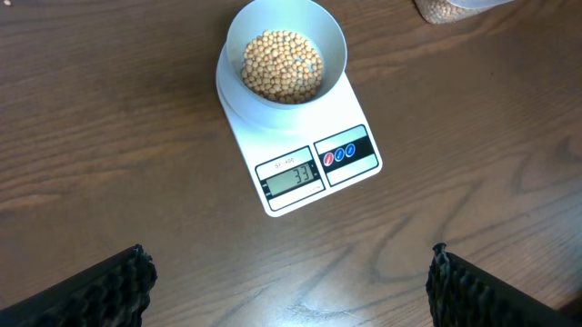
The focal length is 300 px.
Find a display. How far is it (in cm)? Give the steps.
Pixel: (297, 175)
Edge pixels: (269, 188), (310, 170)
Apparent span = √((310 - 269)² + (188 - 170)²) = 45 px
True span ≈ 5.1 cm
Distance from the camera = focal length × true span / apparent span = 300 × 5.1 / 45 = 34.0 cm
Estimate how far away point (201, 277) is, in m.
0.323
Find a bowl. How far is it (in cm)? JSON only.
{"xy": [297, 16], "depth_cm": 31.7}
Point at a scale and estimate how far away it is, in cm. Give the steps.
Pixel: (307, 146)
Edge pixels: (235, 135), (351, 87)
Apparent span = √((351 - 235)² + (135 - 87)²) = 126 px
True span ≈ 15.1 cm
Distance from the camera = focal length × true span / apparent span = 300 × 15.1 / 126 = 36.0 cm
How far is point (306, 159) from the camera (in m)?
0.341
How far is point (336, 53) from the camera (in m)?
0.311
